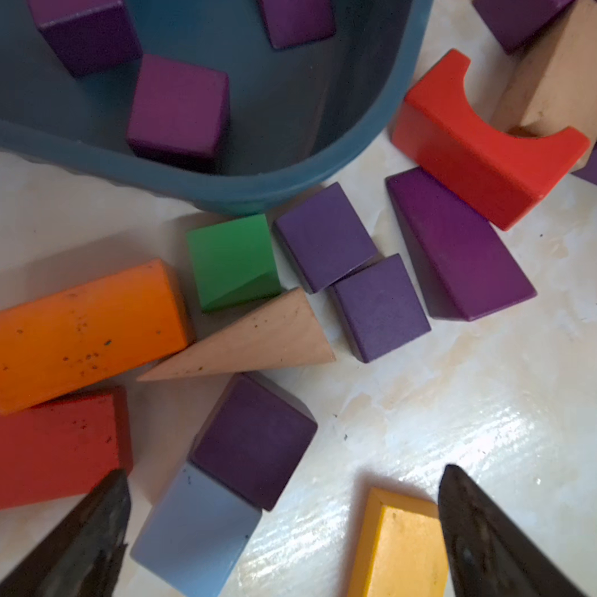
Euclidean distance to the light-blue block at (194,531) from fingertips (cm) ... 4
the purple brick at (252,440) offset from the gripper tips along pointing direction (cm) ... 2
